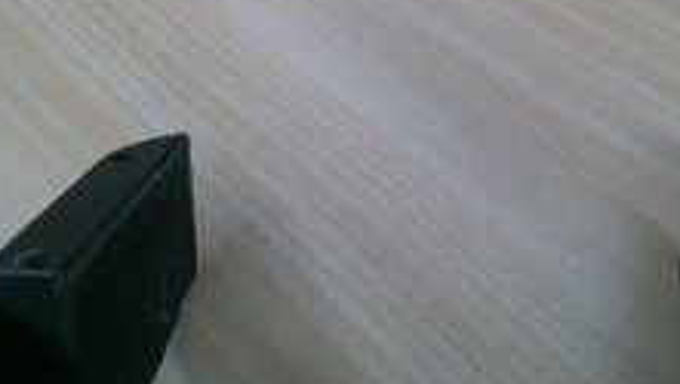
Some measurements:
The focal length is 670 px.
### What's the distance from my viewpoint to the spot at (x=53, y=90)?
Looks like 122 mm.

### What's the as-the-crow-flies distance from the spot at (x=53, y=90) to the spot at (x=290, y=69)?
Approximately 43 mm.

### Which is more close to camera, the spot at (x=23, y=29) or the spot at (x=626, y=228)?
The spot at (x=626, y=228), I think.

### How far does the spot at (x=180, y=348) lie from the point of view of this shot?
103 mm.

### From the viewpoint of this shot, is the spot at (x=438, y=228) under 80 mm away?
No.

